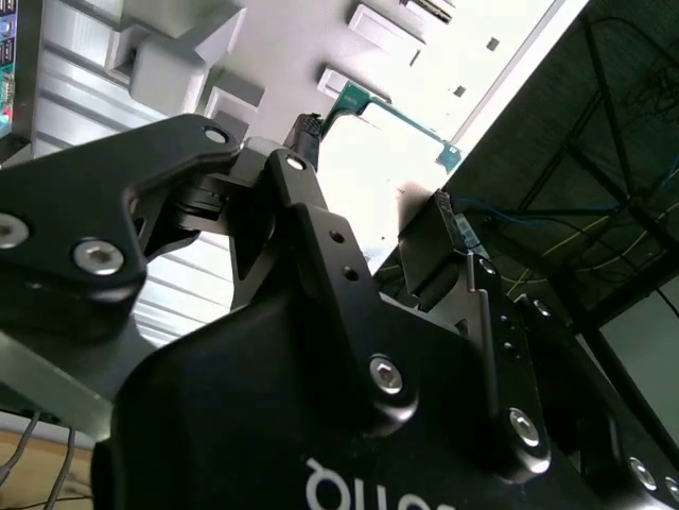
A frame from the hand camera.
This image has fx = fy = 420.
What is the depth value of point x=606, y=455?
[1] 9 cm
[2] 6 cm
[1]
Find which of point x=303, y=81 and point x=521, y=203 lies farther from the camera.
[1] point x=521, y=203
[2] point x=303, y=81
[1]
Compare point x=122, y=358 with point x=483, y=184: which one is closer to the camera?
[1] point x=483, y=184
[2] point x=122, y=358
[2]
depth of point x=199, y=80
[1] 19 cm
[2] 42 cm
[3] 9 cm
[4] 91 cm
[1]
I'd like to know the distance between point x=606, y=455 and point x=521, y=203.
[1] 35 cm
[2] 70 cm
[3] 271 cm
[4] 137 cm
[4]
Depth to point x=270, y=103, please.
[1] 93 cm
[2] 33 cm
[3] 56 cm
[4] 155 cm
[2]
How much distance lies between point x=122, y=358 and point x=483, y=184, point to point?
[1] 96 cm
[2] 135 cm
[2]
Not the pixel distance, the real one: how far is point x=303, y=81 from point x=270, y=103?
[1] 3 cm
[2] 12 cm
[3] 2 cm
[4] 6 cm
[1]
